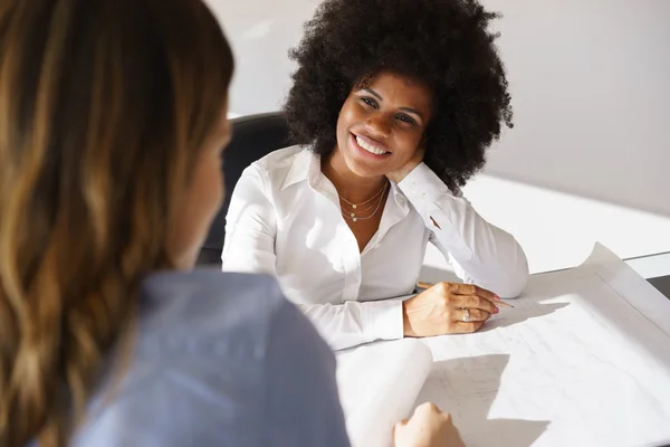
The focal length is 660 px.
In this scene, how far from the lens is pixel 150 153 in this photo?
429 millimetres

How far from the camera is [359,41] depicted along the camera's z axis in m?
1.31

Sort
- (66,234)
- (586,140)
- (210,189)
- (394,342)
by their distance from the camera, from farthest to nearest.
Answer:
(586,140) → (394,342) → (210,189) → (66,234)

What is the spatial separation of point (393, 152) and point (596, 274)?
445mm

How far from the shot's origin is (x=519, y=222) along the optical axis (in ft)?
7.22

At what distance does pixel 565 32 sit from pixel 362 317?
124 centimetres

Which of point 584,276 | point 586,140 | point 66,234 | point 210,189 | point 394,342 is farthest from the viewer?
point 586,140

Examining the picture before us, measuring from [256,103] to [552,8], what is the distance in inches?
36.2

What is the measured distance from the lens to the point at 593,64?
1940 millimetres

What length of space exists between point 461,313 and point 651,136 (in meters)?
1.26

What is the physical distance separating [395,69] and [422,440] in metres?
0.74

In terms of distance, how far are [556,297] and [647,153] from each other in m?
1.07

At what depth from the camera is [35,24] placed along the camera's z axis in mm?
404

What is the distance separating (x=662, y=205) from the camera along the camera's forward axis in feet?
6.89

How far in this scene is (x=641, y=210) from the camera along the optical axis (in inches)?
83.1

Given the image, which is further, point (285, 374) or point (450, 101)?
point (450, 101)

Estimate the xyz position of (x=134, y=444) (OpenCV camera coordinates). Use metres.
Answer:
(-0.13, 0.14, 0.42)

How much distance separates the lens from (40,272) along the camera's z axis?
16.4 inches

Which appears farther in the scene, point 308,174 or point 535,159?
point 535,159

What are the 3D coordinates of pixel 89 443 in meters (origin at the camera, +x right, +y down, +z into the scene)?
(-0.16, 0.14, 0.43)

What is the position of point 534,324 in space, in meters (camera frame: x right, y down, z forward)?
(0.33, 0.17, 1.10)

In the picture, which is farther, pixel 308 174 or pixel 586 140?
pixel 586 140

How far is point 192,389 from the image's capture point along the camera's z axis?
0.43m
